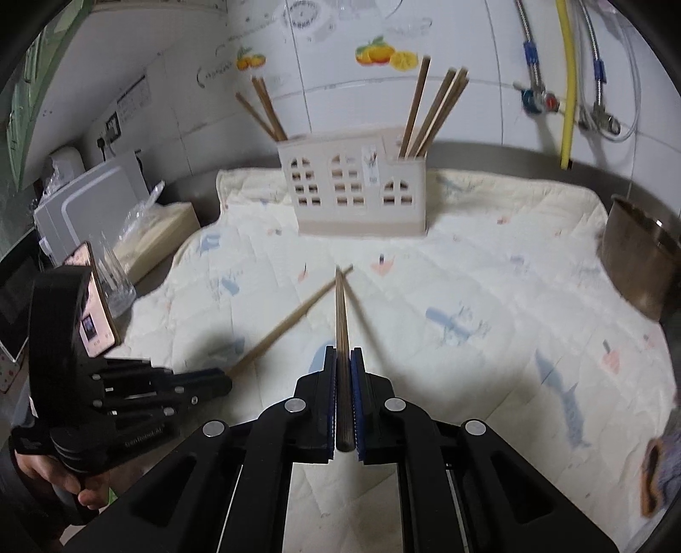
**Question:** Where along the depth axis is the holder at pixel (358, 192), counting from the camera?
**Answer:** It's about 317 mm away.

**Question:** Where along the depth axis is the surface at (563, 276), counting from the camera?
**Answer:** It's about 228 mm away.

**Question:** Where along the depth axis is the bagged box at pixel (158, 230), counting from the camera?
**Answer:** It's about 438 mm away.

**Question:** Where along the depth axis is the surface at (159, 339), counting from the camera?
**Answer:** It's about 252 mm away.

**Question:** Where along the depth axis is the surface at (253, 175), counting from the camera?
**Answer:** It's about 438 mm away.

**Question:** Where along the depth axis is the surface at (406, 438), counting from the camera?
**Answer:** It's about 62 mm away.

